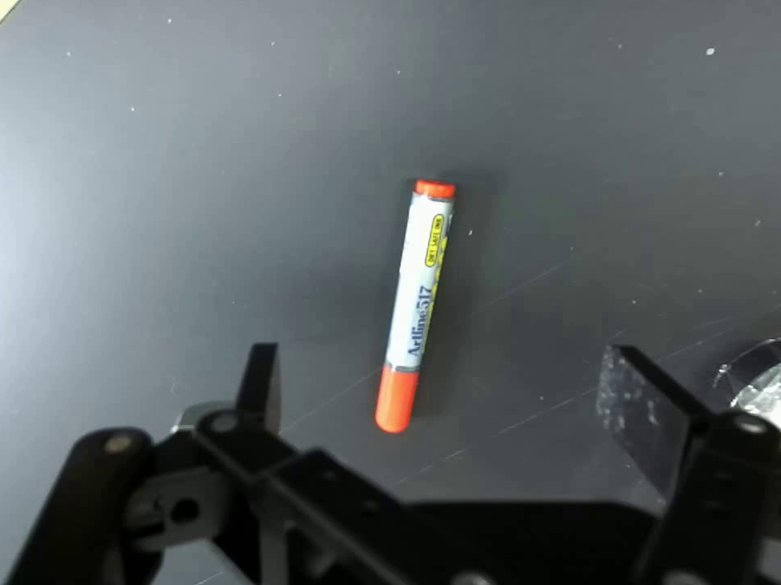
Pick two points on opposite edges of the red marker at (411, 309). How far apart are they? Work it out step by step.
Physical span ≈ 13.0 cm
Endpoints: (388, 432), (436, 180)
Span in pixels = √((436 − 388)² + (432 − 180)²) = 257 px
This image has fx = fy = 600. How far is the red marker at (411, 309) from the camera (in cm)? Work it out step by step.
Depth = focal length × physical span ÷ span in pixels = 600 × 13.0 ÷ 257 = 30.4 cm
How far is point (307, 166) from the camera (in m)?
0.28
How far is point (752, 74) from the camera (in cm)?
25.0
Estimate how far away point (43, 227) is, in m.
0.31
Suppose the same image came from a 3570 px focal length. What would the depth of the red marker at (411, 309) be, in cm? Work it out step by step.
Depth = focal length × physical span ÷ span in pixels = 3570 × 13.0 ÷ 257 = 180.6 cm
